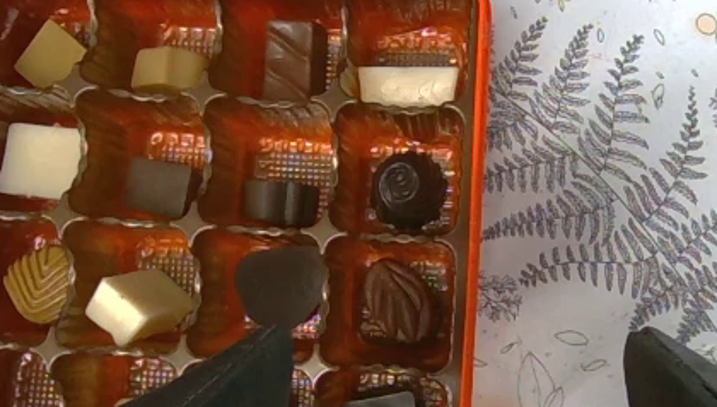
Seen from the camera, point (43, 82) lies at a depth of 0.293 m.
Point (441, 142) sits 0.279 m from the camera.
Point (369, 308) and point (386, 241) sit about 0.025 m from each other.
The direct distance between point (43, 82) and point (183, 7) works out to 0.059 m.
The distance from the camera to point (603, 125) comes out to 0.278 m.
The distance from the camera to point (369, 308) is 0.268 m.
From the lens, point (386, 241) is about 0.270 m away.
The camera depth at point (415, 35) is 0.280 m.
